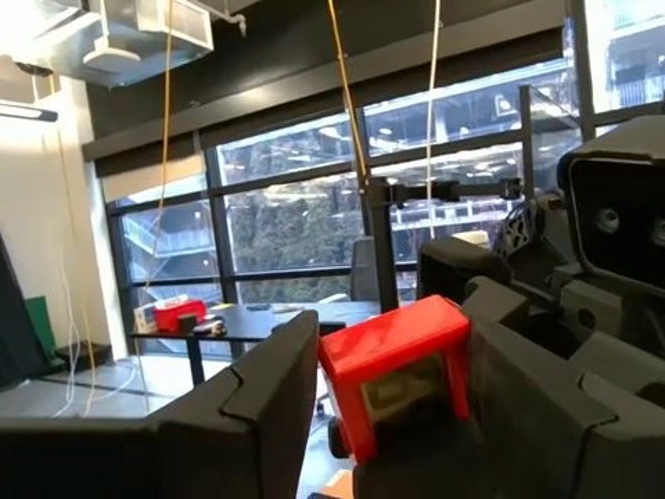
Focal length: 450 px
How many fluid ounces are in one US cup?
8 fluid ounces
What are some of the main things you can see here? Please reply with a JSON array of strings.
["gripper fingers", "red hollow object", "table", "windows", "hanging cables", "chair", "ceiling duct"]
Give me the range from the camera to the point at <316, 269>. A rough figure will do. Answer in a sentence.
From the lens, the point at <316, 269> is about 3.8 metres away.
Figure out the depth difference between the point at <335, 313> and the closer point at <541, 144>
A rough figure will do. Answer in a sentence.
The point at <335, 313> is farther from the camera than the point at <541, 144> by 1.4 metres.
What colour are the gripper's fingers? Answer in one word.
Black
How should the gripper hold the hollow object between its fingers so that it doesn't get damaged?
Gently, without squeezing too hard
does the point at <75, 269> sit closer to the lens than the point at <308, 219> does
No
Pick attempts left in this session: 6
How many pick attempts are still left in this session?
6 pick attempts
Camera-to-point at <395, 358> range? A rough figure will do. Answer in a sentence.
From the viewpoint of this photo, the point at <395, 358> is 0.1 metres away.
